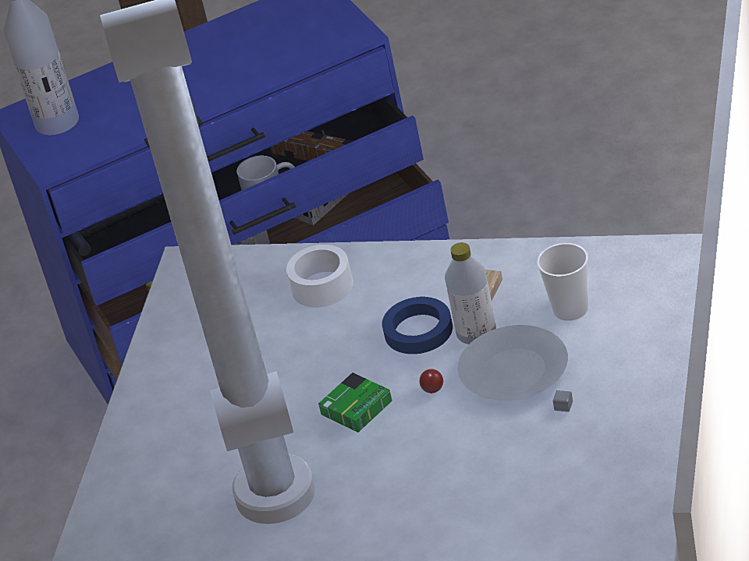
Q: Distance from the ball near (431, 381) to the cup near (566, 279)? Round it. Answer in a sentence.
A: The estimated distance from the ball near (431, 381) to the cup near (566, 279) is 0.3 metres.
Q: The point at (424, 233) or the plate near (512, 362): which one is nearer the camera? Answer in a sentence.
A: Of the point at (424, 233) and the plate near (512, 362), the shallower in depth is the plate near (512, 362).
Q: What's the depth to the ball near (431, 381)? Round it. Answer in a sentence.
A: The z-distance from the camera to the ball near (431, 381) is 3.7 metres.
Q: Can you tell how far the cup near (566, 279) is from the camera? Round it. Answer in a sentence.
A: As far as I can tell, the cup near (566, 279) is 3.7 metres from the camera.
